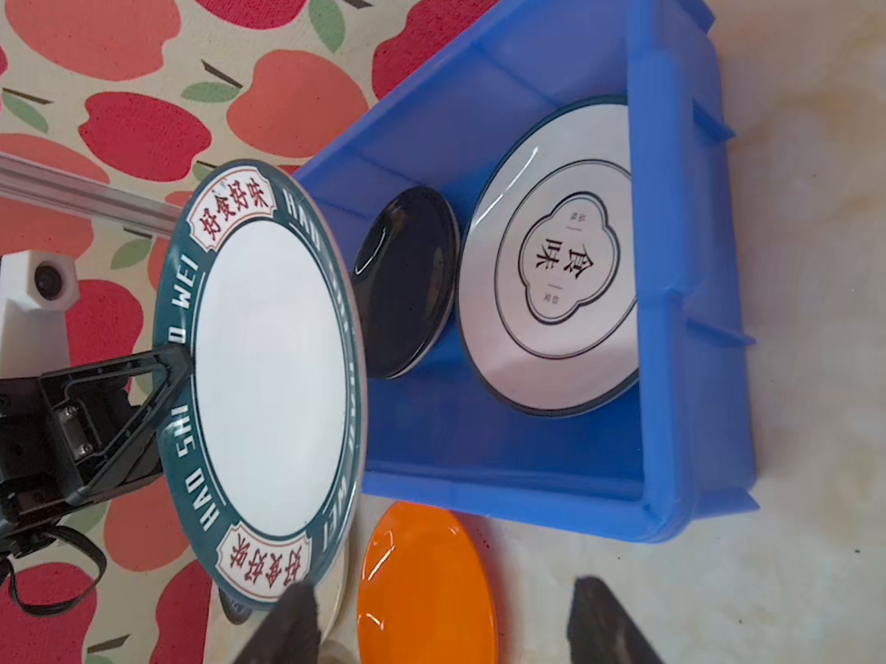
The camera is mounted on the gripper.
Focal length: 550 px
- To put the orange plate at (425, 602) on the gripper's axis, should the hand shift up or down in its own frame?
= down
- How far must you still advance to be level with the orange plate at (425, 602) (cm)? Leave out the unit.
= 19.3
